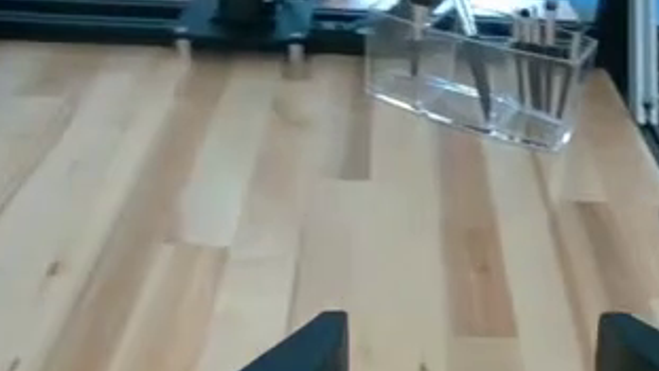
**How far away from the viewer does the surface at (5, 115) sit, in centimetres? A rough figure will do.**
About 60 centimetres

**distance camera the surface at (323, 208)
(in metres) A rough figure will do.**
About 0.49 metres

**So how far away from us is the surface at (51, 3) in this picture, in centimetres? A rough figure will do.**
About 76 centimetres

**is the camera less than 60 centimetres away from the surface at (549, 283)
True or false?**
True

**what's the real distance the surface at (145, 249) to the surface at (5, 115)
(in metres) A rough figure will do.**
About 0.23 metres

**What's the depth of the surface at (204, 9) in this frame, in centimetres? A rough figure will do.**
About 72 centimetres

